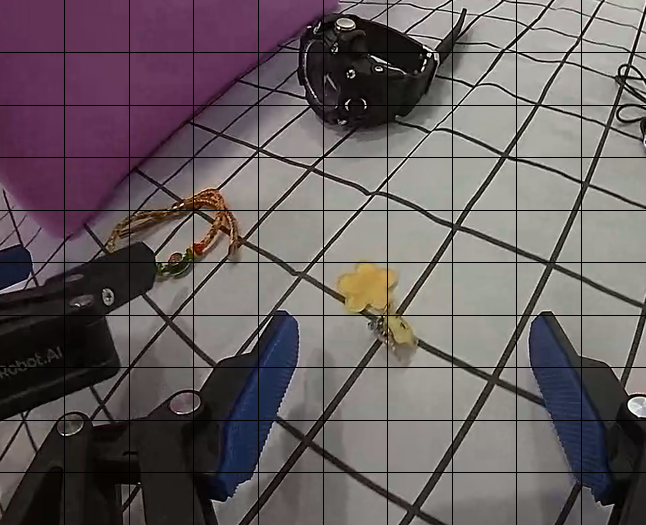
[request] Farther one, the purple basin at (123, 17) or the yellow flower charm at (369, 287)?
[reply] The purple basin.
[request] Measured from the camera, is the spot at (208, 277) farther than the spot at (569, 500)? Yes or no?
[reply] Yes.
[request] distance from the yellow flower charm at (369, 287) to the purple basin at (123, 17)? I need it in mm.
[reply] 184 millimetres.
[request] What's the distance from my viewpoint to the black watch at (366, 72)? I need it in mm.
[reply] 171 millimetres.
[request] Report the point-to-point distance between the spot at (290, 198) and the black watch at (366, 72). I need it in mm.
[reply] 65 millimetres.
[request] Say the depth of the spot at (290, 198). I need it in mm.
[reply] 187 millimetres.
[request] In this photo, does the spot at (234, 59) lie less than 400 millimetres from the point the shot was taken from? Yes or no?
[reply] Yes.
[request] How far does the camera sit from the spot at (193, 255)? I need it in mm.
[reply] 181 millimetres.
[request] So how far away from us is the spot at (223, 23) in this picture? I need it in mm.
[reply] 231 millimetres.
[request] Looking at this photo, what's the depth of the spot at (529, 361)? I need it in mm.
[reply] 117 millimetres.
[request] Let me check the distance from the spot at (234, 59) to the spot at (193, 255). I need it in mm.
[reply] 149 millimetres.
